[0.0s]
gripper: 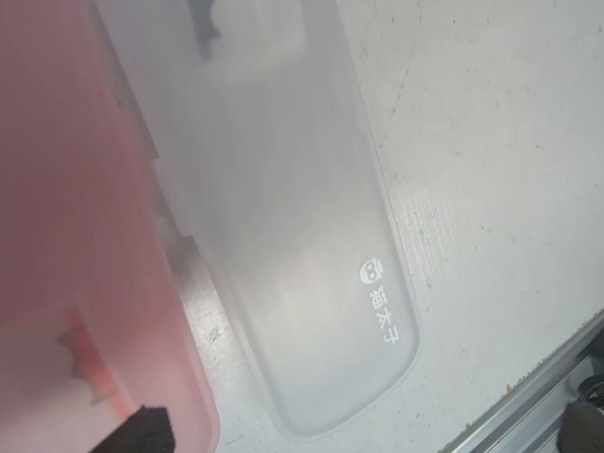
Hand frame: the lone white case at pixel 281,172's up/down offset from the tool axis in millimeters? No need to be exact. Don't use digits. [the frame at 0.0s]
up sixteen millimetres
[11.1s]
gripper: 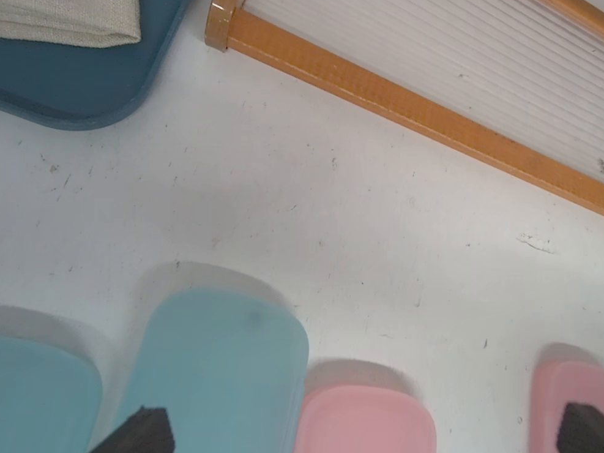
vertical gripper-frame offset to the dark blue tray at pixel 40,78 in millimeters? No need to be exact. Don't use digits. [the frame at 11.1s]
up thirty-nine millimetres
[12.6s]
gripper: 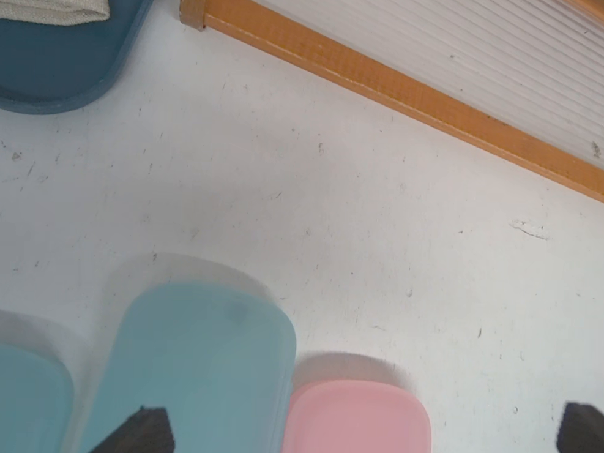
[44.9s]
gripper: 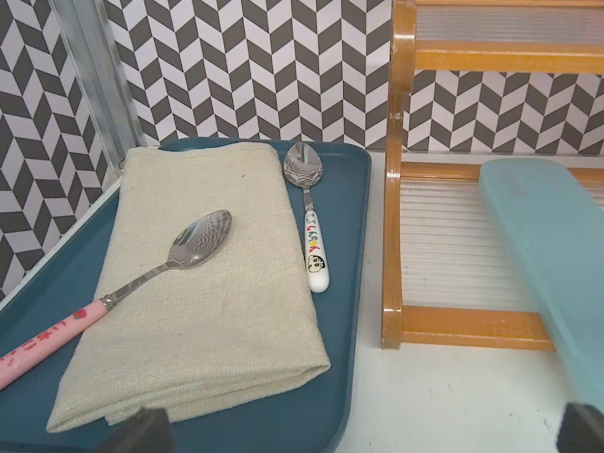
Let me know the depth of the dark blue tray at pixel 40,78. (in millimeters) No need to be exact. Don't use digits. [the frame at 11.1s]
two hundred nine millimetres
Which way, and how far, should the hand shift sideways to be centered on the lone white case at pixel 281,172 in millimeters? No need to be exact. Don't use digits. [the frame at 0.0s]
left twenty-six millimetres
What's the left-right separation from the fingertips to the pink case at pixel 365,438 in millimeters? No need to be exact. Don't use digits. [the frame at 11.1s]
right ten millimetres
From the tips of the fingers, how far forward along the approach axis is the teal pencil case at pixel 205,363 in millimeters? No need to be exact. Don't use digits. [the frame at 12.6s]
seventy millimetres
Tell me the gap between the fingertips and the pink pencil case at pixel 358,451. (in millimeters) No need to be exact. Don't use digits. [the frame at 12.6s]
one hundred thirty-four millimetres
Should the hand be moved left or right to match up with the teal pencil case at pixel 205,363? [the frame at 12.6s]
left
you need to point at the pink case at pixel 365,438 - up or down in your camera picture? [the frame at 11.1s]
down
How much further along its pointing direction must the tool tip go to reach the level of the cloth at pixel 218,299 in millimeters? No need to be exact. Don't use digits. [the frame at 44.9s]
one hundred fifty-three millimetres
